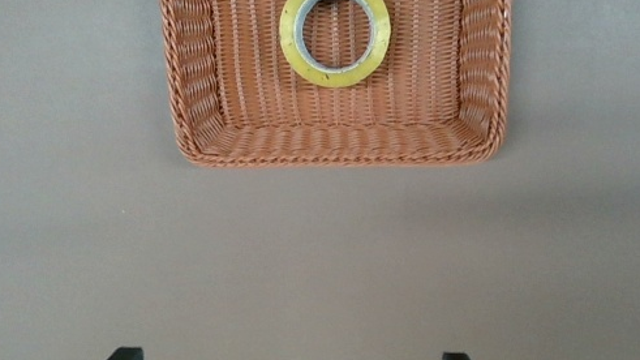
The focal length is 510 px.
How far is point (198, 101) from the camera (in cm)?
55.7
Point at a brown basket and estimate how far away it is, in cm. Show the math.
Position in the image: (198, 38)
Opposite edges: (164, 39), (510, 35)
Span in the image = √((510 - 164)² + (39 - 35)²) = 346 px
True span ≈ 34.6 cm
Distance from the camera = focal length · true span / span in the image = 510 · 34.6 / 346 = 51.0 cm
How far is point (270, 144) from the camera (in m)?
0.566
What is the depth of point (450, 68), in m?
0.558
